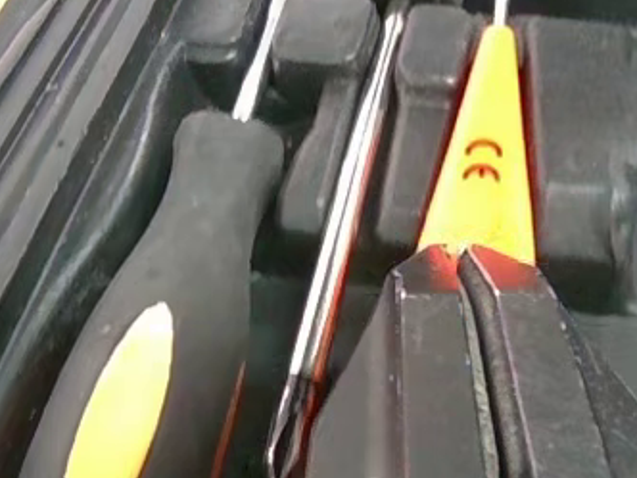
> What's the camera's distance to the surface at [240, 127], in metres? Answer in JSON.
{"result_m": 0.12}
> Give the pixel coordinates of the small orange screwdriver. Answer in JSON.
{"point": [474, 146]}
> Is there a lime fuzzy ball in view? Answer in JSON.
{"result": false}
